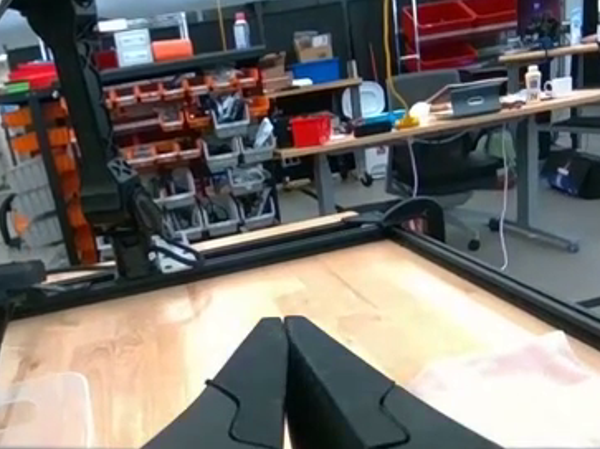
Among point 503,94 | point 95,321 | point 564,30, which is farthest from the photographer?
point 564,30

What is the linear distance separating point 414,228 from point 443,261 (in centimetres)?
11.5

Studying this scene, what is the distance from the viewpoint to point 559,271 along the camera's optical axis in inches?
102.50

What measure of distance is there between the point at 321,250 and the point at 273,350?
67.8 centimetres

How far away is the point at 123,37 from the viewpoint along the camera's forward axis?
6.725 feet

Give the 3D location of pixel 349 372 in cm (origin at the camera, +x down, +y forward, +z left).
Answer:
(2.2, 7.8, -0.7)

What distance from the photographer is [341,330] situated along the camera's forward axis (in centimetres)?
53.0

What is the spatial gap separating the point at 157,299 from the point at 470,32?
15.307 feet

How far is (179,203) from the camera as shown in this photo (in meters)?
2.173

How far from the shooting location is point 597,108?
3.660 metres

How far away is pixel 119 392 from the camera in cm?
45.9

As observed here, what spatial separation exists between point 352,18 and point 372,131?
8.599 ft

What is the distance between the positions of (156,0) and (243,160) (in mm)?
2867

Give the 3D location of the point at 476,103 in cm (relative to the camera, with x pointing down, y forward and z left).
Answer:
(-54.1, 252.5, -77.8)

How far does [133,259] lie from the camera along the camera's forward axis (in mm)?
697

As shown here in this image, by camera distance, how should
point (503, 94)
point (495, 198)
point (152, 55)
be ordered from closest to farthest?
point (152, 55), point (503, 94), point (495, 198)

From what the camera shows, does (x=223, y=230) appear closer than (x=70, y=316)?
No

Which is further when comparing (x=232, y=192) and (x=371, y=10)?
(x=371, y=10)

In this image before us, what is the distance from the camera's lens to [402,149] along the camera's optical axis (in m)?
2.899

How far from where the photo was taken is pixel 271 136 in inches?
88.17

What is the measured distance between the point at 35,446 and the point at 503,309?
445 millimetres

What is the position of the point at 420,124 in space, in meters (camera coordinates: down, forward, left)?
(-0.447, 2.506, -0.530)

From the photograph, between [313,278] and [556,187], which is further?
[556,187]
